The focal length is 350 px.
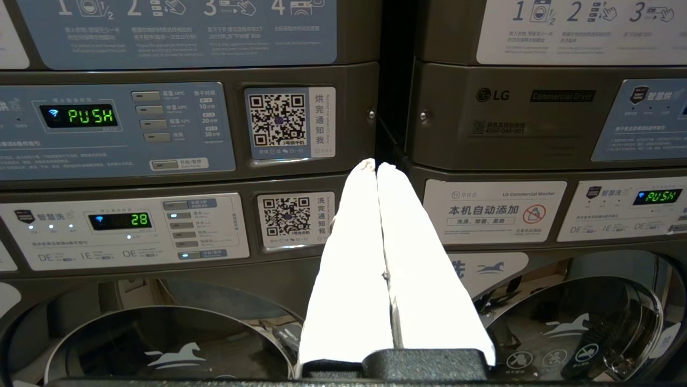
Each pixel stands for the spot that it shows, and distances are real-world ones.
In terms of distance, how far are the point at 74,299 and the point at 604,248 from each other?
2.674ft

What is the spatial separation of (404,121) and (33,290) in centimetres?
58.4

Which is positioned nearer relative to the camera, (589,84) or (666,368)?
(589,84)

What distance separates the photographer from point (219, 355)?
0.618 metres

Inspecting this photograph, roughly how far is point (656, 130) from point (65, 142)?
70.5 centimetres

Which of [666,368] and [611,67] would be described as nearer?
[611,67]

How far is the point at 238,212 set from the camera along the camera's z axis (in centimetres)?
45.4

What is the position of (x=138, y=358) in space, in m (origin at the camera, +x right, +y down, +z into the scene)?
(-0.355, 0.281, 0.605)

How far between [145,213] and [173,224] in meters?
0.035

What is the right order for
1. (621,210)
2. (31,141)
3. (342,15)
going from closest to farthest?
(342,15)
(31,141)
(621,210)

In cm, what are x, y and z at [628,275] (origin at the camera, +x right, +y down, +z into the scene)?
(49.5, 13.7, 60.6)

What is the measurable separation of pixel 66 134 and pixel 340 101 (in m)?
0.302

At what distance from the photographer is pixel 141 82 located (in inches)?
14.20

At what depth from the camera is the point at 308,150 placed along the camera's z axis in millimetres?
429

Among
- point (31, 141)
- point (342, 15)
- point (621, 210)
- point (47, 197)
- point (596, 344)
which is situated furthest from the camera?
point (596, 344)

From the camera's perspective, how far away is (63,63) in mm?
346

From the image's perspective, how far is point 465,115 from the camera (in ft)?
1.369

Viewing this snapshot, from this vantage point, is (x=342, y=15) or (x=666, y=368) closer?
(x=342, y=15)

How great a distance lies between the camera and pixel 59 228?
0.450 m

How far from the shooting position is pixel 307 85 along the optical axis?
0.390m

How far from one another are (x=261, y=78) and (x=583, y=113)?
38.1 cm

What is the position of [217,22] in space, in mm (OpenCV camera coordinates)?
(-123, -169, 342)

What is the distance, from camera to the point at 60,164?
40.0cm
